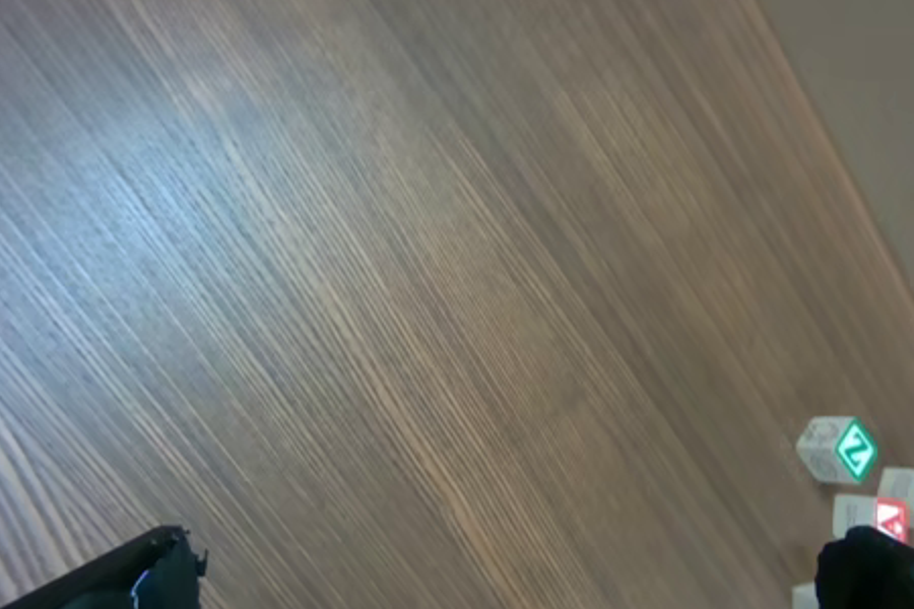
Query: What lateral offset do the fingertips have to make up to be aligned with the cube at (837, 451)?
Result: 18.9 cm right
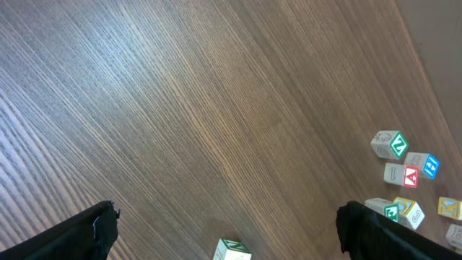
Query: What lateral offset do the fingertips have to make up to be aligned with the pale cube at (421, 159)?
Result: 28.5 cm right
